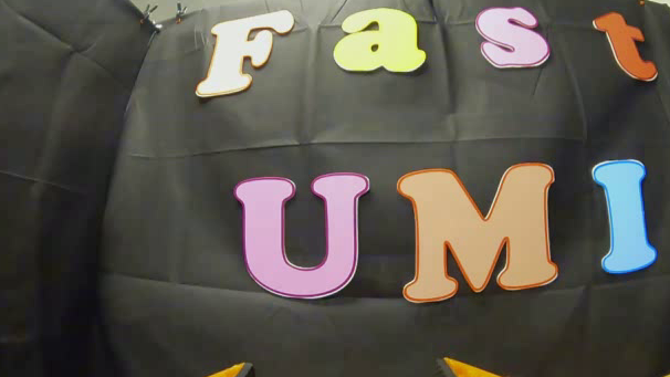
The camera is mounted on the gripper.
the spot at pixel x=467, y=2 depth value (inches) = 32.0
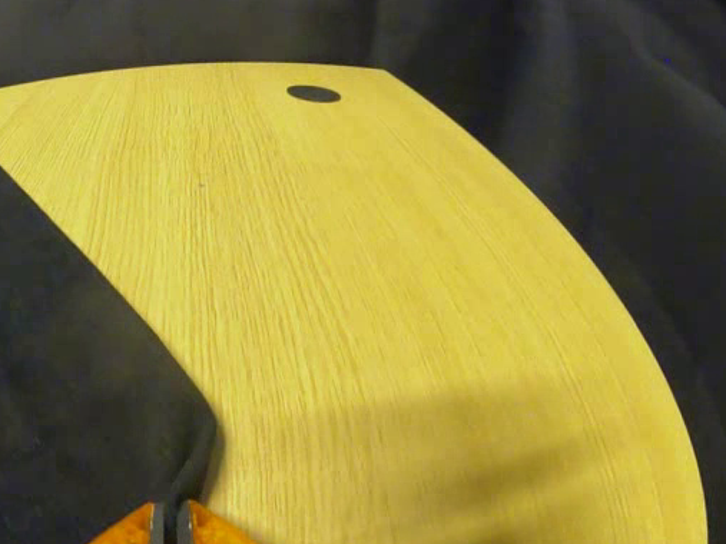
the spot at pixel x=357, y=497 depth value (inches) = 6.2
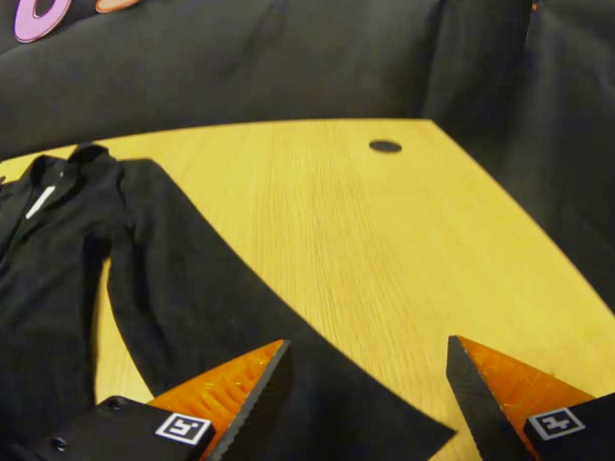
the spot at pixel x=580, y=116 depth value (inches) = 19.5
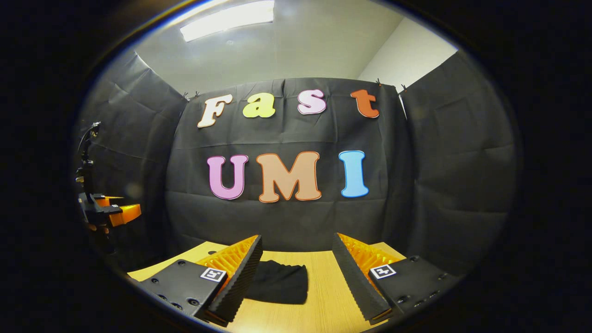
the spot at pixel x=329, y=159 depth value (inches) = 32.9
